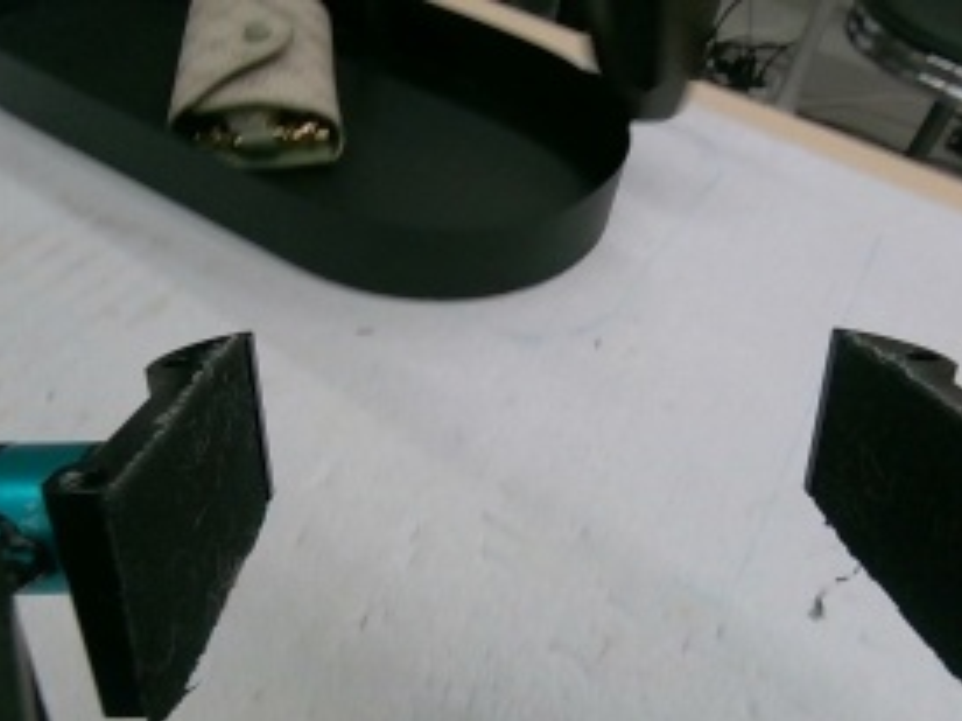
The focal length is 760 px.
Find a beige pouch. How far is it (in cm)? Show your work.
Position in the image: (253, 110)
Edge pixels: (176, 84), (334, 84)
Apparent span = 334 - 176 = 158 px
True span ≈ 5.7 cm
Distance from the camera = focal length * true span / apparent span = 760 * 5.7 / 158 = 27.4 cm
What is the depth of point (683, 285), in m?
0.279
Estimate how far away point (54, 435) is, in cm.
20.3
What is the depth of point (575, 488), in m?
0.212
